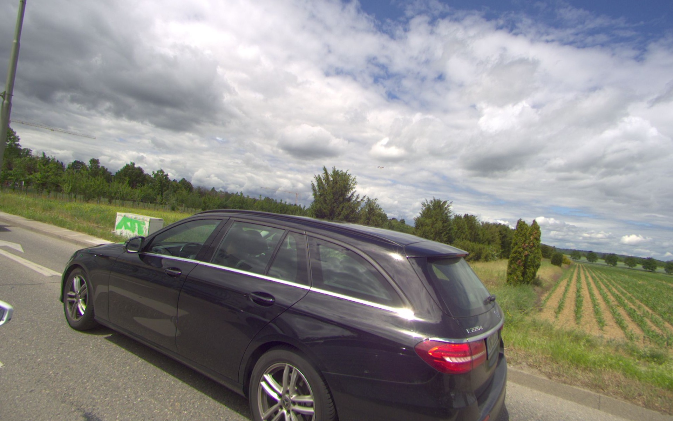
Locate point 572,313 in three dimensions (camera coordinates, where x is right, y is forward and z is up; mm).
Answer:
(11292, 16645, -4314)

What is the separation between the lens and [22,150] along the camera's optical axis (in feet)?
208

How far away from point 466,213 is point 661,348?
105 ft

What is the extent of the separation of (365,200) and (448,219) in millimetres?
15943

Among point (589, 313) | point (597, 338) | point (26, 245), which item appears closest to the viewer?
point (26, 245)

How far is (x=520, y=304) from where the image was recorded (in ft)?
45.8

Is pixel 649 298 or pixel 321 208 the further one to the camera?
pixel 649 298

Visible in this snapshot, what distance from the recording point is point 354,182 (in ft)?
63.7

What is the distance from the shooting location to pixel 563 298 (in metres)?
20.8

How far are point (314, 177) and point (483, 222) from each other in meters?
37.9

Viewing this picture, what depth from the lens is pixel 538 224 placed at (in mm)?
20061

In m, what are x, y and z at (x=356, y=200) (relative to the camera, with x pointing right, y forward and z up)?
(1.02, 18.90, 1.02)

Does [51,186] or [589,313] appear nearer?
[589,313]

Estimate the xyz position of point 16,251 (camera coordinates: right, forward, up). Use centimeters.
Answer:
(-681, 732, -65)

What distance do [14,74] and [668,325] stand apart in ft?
110

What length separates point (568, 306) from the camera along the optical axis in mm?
18986

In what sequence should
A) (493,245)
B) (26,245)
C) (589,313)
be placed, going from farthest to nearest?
1. (493,245)
2. (589,313)
3. (26,245)

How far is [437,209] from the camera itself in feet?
106

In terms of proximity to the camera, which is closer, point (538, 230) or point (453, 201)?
point (538, 230)

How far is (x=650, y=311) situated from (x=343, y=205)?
1929cm

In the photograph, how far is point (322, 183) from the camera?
1850cm

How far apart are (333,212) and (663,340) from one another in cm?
1378

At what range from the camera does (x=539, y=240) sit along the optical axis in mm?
19905
